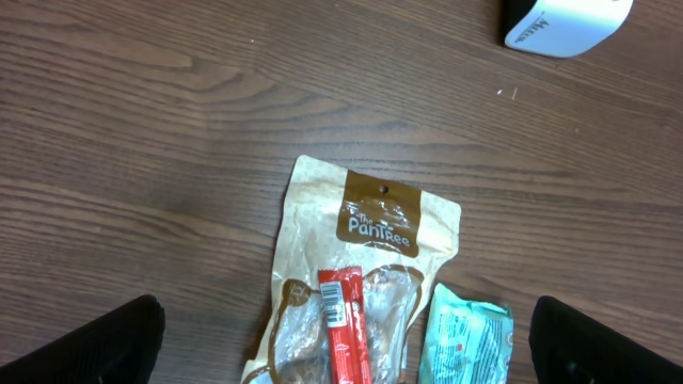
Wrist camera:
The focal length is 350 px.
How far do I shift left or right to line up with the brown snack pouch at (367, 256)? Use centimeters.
1.9 cm right.
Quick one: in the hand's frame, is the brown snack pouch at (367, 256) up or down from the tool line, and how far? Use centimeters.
9.0 cm down.
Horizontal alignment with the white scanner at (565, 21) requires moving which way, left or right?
Right.
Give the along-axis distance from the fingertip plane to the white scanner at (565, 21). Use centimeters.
25.8 cm.
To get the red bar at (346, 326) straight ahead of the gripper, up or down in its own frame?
Down.
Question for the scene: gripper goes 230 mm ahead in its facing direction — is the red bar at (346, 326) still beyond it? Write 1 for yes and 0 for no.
0
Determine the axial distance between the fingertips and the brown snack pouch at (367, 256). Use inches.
5.9 in.
